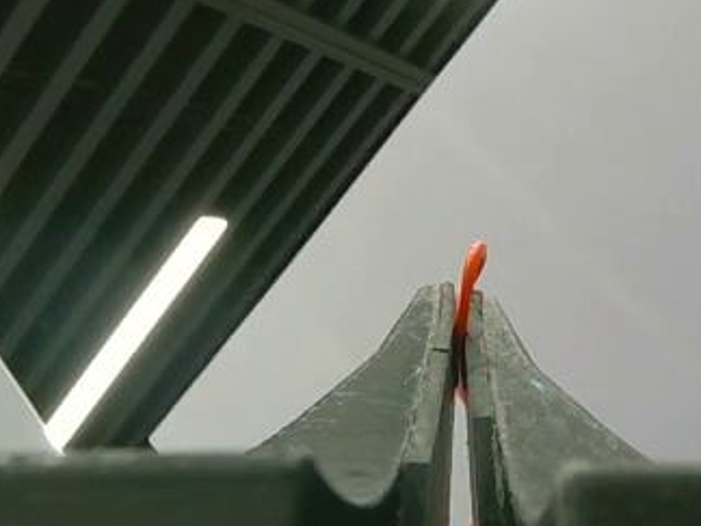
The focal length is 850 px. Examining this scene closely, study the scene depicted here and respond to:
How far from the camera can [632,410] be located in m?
0.55

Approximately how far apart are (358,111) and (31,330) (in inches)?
42.09

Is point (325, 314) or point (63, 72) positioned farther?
point (63, 72)

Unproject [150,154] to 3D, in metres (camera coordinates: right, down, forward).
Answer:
(-0.498, -0.276, 2.215)

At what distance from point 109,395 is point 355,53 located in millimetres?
1301

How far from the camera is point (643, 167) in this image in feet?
1.81

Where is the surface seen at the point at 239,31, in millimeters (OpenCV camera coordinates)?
(-268, -567, 2094)

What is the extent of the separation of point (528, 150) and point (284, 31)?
157.0 centimetres

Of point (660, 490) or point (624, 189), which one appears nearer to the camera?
point (660, 490)

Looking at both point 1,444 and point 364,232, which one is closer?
point 364,232

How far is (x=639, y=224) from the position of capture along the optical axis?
552 millimetres

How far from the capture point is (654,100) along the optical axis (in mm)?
549

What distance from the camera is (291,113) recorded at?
2408 mm

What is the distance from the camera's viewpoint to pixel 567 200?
58.4 cm

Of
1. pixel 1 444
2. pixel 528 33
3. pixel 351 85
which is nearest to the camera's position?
pixel 528 33

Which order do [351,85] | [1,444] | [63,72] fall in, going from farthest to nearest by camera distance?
[351,85] > [63,72] > [1,444]

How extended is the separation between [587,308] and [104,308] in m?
2.07

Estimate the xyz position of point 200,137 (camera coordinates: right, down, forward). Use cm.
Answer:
(-37.6, -32.2, 221.7)

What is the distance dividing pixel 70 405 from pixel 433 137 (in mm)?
2234

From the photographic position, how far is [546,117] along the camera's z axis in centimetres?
59.8

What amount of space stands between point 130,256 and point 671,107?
2034 millimetres

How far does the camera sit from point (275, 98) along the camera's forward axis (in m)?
2.29

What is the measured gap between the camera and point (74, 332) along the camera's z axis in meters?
2.45
